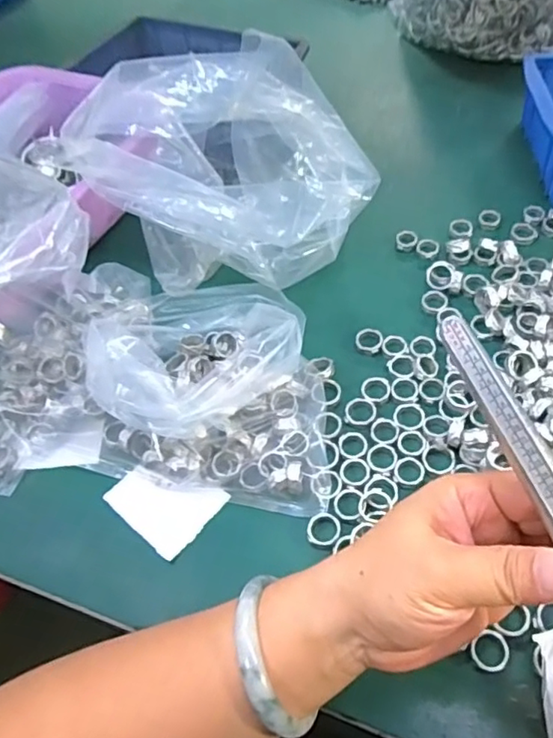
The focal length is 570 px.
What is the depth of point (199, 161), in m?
0.42
